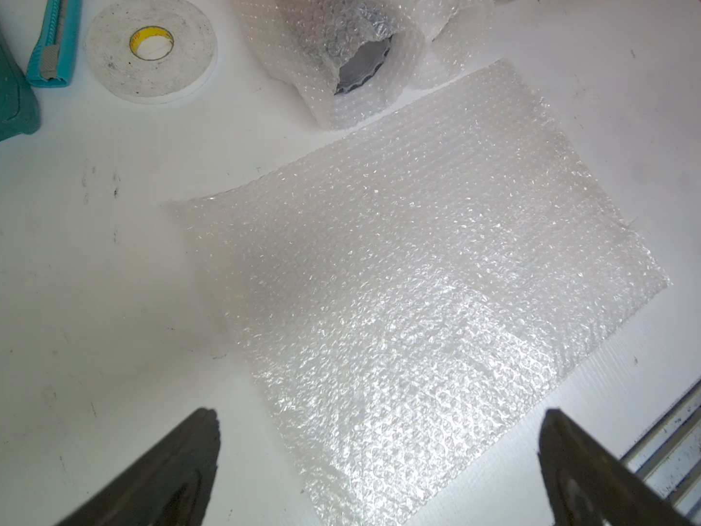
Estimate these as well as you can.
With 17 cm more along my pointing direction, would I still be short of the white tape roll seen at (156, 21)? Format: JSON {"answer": true}
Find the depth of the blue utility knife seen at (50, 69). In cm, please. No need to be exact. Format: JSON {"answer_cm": 31}
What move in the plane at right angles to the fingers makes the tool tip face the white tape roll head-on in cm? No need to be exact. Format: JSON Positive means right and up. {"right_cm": -23, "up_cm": 13}
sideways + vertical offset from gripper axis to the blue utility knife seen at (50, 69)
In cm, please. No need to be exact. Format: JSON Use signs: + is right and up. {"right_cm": -31, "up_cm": 9}
